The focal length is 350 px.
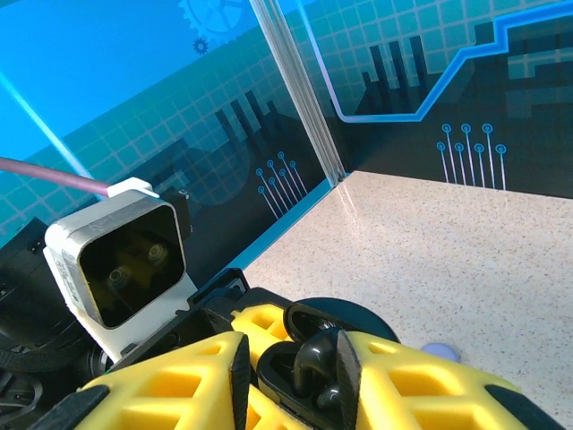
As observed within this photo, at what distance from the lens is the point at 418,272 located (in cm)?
56.9

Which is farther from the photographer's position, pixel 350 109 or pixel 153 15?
pixel 350 109

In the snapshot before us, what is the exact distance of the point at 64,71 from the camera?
0.584m

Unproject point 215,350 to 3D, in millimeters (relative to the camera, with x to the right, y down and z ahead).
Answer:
(-16, 30, 79)

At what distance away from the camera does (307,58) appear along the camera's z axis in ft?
2.623

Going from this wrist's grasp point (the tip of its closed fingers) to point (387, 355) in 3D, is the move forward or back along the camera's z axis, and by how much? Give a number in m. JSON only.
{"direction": "back", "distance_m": 0.019}

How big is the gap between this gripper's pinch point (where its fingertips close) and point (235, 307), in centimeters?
7.4

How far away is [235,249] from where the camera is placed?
850mm

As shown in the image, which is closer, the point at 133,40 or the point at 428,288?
the point at 428,288

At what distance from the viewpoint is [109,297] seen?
0.424 feet

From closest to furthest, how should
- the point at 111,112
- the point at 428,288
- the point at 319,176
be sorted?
the point at 428,288 < the point at 111,112 < the point at 319,176

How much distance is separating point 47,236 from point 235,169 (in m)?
0.699

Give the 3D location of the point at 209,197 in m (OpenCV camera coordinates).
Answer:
(-0.174, -0.047, 0.784)

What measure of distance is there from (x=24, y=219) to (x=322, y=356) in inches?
26.26

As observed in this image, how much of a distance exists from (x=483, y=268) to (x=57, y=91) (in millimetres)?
743

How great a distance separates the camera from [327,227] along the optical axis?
0.776 meters

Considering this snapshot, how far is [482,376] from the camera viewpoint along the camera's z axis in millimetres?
64

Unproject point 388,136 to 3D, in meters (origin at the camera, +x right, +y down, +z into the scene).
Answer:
(0.221, -0.180, 0.769)

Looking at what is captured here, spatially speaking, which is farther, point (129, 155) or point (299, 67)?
point (299, 67)

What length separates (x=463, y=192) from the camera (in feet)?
2.227

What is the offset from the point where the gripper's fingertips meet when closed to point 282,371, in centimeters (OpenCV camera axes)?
(-0.3, 1.9, 2.9)

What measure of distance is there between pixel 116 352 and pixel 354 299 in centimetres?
47.0

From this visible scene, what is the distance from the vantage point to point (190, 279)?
185 mm

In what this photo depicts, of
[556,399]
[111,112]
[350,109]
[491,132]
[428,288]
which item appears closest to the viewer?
[556,399]

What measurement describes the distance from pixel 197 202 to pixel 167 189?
71mm

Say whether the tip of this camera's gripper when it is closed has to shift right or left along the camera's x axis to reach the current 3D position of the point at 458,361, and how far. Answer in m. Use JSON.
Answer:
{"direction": "right", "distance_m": 0.210}

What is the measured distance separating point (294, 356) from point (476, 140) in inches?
24.57
